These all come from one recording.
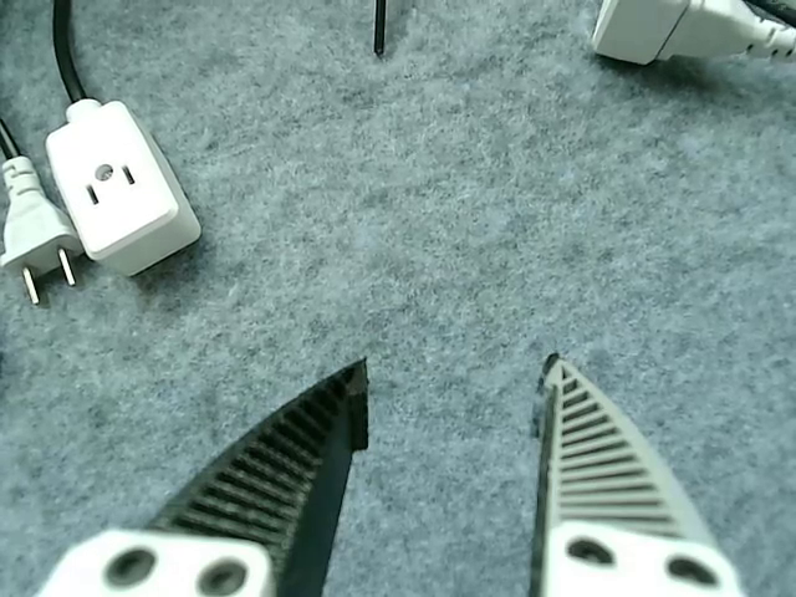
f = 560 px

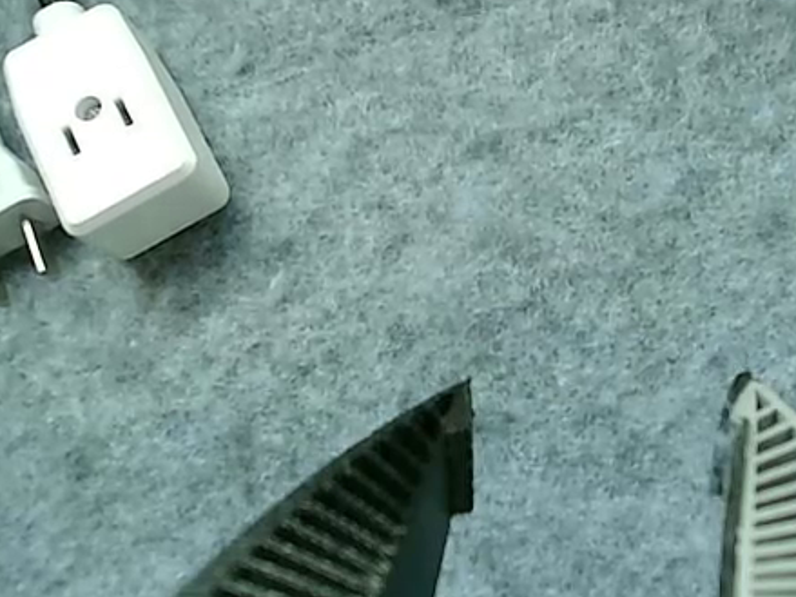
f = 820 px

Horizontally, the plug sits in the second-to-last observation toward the left.
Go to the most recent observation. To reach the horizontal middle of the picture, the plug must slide right.
